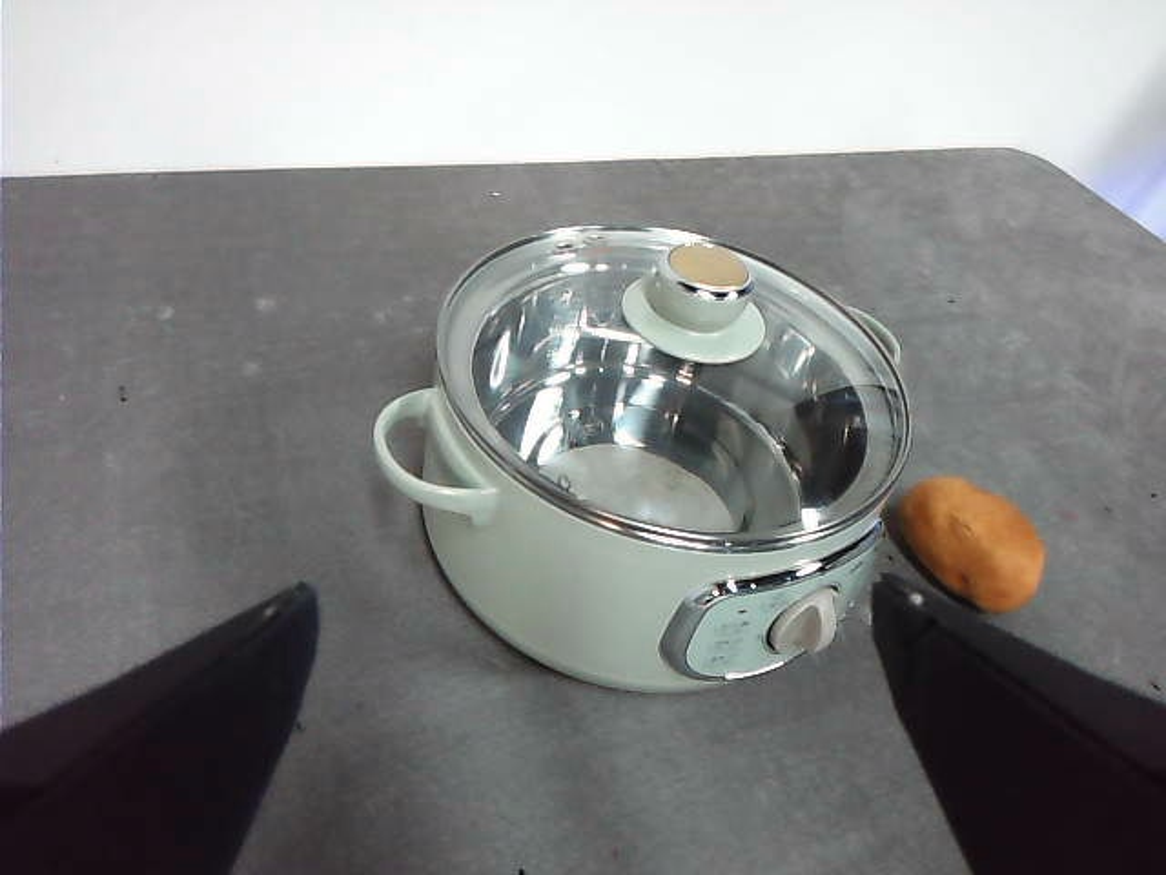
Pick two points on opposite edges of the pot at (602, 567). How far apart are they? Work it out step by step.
Actual span ≈ 23.1 cm
Edges: (435, 347), (869, 575)
Apparent span = √((869 − 435)² + (575 − 347)²) = 490 px
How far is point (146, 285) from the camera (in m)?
0.600
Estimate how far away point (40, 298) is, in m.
0.572
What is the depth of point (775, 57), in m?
0.854
